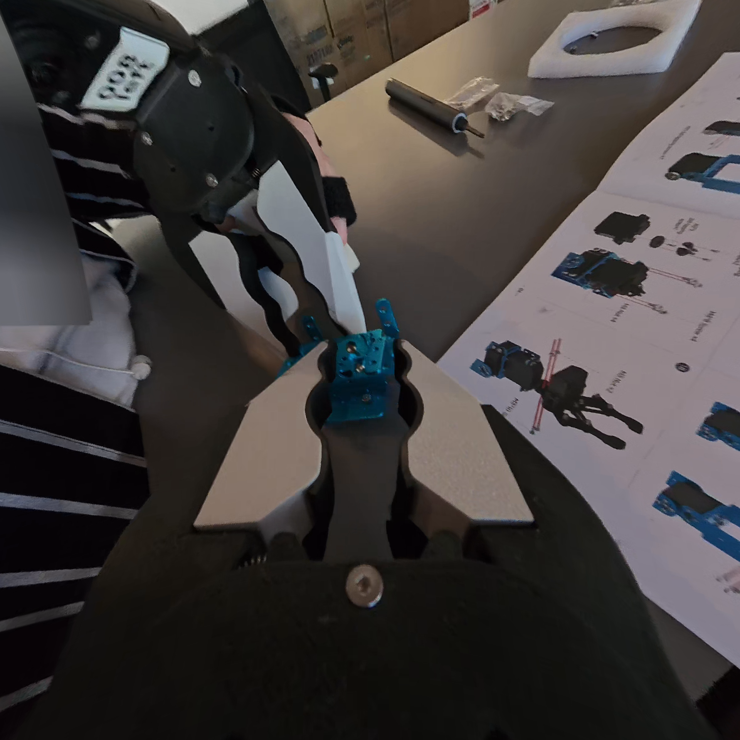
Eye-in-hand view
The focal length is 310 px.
Operator: Is the point at (95,208) less than 40 cm away from where the picture was taken?
(A) No (B) Yes
Robot: B
Operator: At what distance from the camera does the point at (192,498) appear?
(A) 12.9 cm (B) 6.8 cm (C) 3.6 cm (D) 24.7 cm
Robot: B
Operator: Is the point at (734,244) nearer to the camera than the point at (540,654), or the other way round?
(A) the point at (540,654) (B) the point at (734,244)
Robot: A
Operator: Does the camera see the point at (385,612) at a greater distance than the point at (539,318)?
(A) No (B) Yes
Robot: A
Operator: distance camera the point at (243,224)
(A) 18.8 cm (B) 33.6 cm
Robot: A
Operator: The point at (540,654) and the point at (734,244): distance?
(A) 48.4 cm (B) 12.1 cm (C) 24.2 cm (D) 96.6 cm
Robot: C
Operator: Please determine how far apart the point at (385,612) and the point at (95,208) are.
(A) 21.9 cm (B) 36.1 cm (C) 13.3 cm
Robot: B
